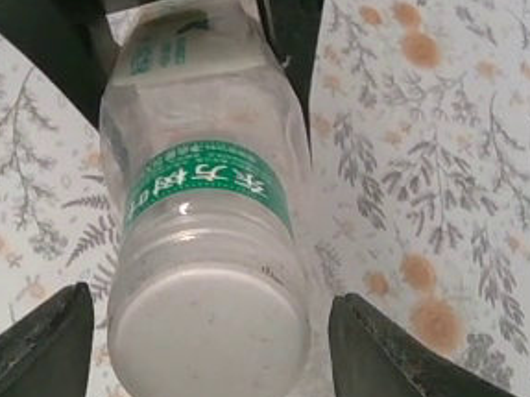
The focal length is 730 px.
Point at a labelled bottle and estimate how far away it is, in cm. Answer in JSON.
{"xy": [204, 137], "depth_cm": 18.5}
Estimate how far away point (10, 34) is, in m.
0.204
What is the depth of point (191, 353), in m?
0.138
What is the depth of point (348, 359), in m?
0.128
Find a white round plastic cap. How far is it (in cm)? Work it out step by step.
Pixel: (207, 344)
Opposite edges: (109, 344), (307, 344)
Span in the image = 307 - 109 = 198 px
True span ≈ 3.8 cm
Distance from the camera = focal length * true span / span in the image = 730 * 3.8 / 198 = 14.0 cm
